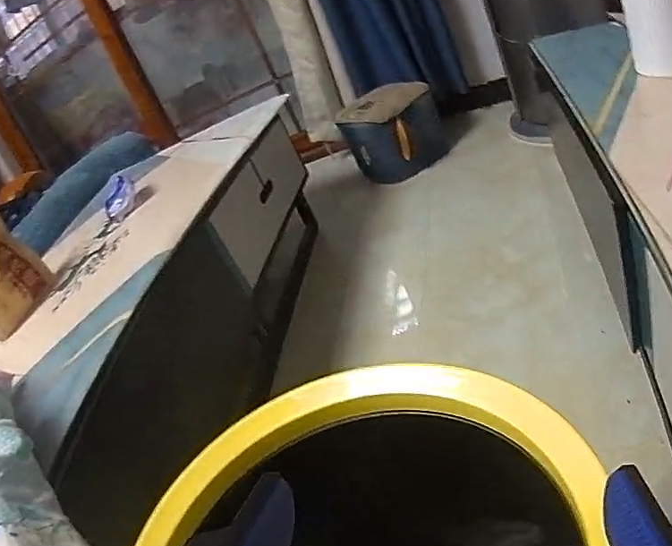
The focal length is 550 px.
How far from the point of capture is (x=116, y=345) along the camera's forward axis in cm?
74.4

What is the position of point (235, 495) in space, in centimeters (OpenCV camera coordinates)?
(-6.5, 13.3, 31.6)

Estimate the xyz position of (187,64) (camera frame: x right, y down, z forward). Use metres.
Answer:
(-0.693, -0.940, 2.312)

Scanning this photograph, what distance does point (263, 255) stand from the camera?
4.259 feet

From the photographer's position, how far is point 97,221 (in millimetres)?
1376

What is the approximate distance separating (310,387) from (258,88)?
2.221m

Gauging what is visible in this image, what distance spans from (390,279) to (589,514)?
1133 millimetres

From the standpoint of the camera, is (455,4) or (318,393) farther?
(455,4)

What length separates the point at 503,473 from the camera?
27.6cm

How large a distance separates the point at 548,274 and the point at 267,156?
763 millimetres

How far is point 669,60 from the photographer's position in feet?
2.108

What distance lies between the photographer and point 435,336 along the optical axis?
3.589 ft

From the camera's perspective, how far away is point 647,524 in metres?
0.080

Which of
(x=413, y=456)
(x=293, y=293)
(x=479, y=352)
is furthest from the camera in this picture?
(x=293, y=293)

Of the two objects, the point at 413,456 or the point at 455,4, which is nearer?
the point at 413,456

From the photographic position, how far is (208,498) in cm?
30.7

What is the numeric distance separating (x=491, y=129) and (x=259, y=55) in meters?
1.072
